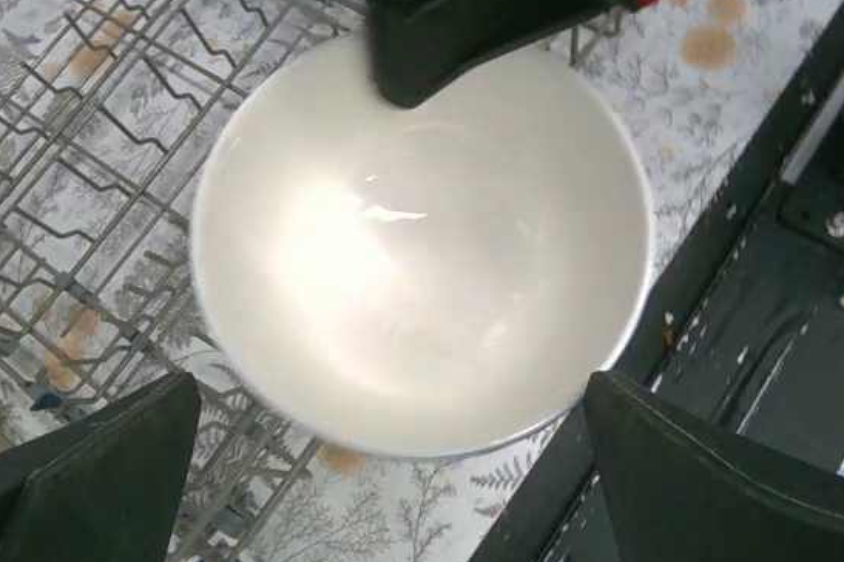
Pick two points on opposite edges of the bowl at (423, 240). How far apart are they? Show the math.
Actual size ≈ 11.6 cm
Opposite edges: (192, 236), (649, 264)
Size in the image = √((649 - 192)² + (264 - 236)²) = 458 px
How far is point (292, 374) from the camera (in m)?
0.172
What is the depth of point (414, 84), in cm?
19.2
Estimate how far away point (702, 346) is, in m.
0.446
